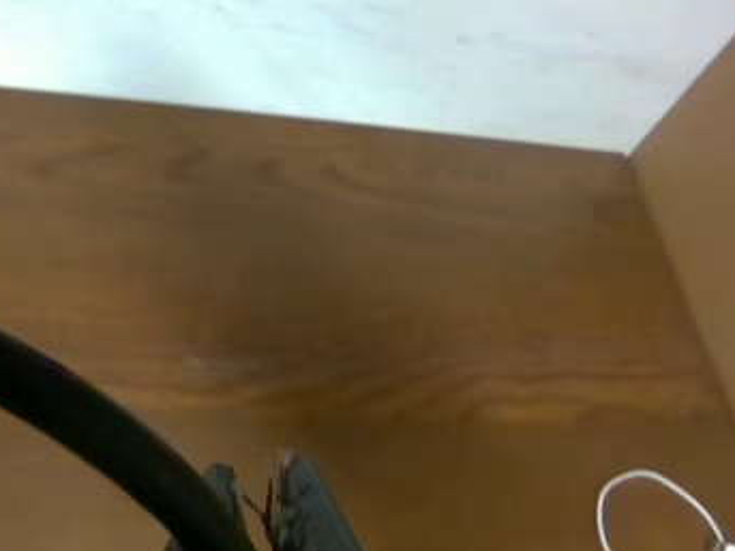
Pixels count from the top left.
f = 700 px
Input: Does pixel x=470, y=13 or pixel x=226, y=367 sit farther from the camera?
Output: The farther one is pixel x=470, y=13.
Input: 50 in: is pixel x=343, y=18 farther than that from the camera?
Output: no
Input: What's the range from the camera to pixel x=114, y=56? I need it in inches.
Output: Around 26.4 in.
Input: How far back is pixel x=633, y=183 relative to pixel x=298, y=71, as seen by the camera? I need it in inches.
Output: It's 7.1 in farther away.
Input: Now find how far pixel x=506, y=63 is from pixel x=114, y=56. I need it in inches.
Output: Roughly 16.1 in.
